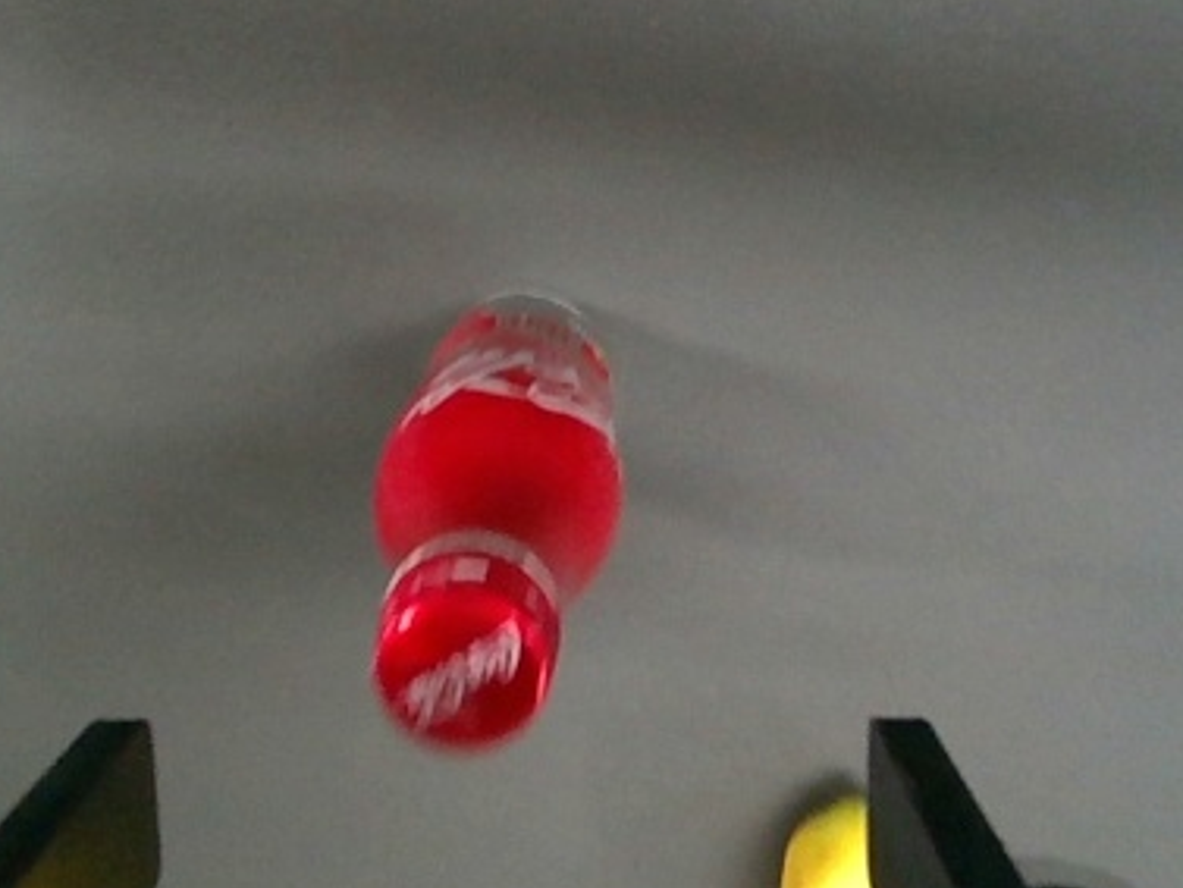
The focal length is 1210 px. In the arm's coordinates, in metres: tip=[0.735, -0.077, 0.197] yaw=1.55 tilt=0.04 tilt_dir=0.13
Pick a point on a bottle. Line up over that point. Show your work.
Bottle: at (500, 475)
Going straight down, the gripper lands at: (507, 658)
Gap right in the picture: about -0.003 m
Gap up in the picture: about 0.014 m
Picture right, in the arm's axes = (cos(yaw), sin(yaw)) = (cos(1.55), sin(1.55)) = (0.021, 1.000)
Picture up, in the arm's axes = (-sin(yaw), cos(yaw)) = (-1.000, 0.021)
Move = gap right * picture right + gap up * picture up = -0.003 * (0.021, 1.000) + 0.014 * (-1.000, 0.021) = (-0.014, -0.003) m
New position = tip + move = (0.735, -0.077) + (-0.014, -0.003) = (0.721, -0.080) m
Distance to move = sqrt((-0.014)^2 + (-0.003)^2) = 0.014 m
Lined up before moving (within 0.02 m)? 0.014 < 0.02, so yes
